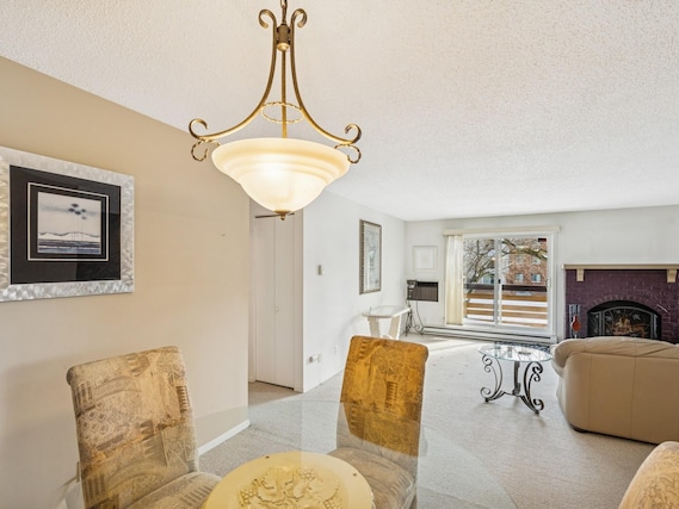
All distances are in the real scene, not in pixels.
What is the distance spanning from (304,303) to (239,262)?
1146 millimetres

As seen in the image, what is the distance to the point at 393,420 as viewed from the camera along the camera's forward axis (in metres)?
1.80

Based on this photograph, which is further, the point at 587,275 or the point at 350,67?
the point at 587,275

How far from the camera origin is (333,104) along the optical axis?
1979mm

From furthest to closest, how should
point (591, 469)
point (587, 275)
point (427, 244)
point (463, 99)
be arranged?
point (427, 244) > point (587, 275) > point (591, 469) > point (463, 99)

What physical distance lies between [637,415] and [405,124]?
2889 mm

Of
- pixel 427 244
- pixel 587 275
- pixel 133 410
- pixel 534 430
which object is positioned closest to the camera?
pixel 133 410

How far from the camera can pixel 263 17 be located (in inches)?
49.5

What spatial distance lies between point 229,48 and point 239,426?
2688 millimetres

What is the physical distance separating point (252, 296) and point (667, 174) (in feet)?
14.9

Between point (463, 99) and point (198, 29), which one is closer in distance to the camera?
point (198, 29)

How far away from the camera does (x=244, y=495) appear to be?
1136 millimetres

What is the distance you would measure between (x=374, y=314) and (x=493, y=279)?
9.81 feet

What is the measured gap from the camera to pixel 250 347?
4.23 metres

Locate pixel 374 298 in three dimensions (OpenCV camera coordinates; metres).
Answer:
(0.57, 0.72, 5.57)

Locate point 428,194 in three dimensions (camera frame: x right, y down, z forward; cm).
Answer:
(116, -77, 441)

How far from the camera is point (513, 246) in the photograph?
20.6 ft

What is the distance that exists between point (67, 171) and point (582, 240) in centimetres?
663

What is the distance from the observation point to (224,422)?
269cm

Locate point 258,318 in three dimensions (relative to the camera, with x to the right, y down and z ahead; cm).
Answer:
(-98, 78, 417)

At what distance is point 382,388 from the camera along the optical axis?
1896mm

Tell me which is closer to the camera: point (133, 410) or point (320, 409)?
point (133, 410)

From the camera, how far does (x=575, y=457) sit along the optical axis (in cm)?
251
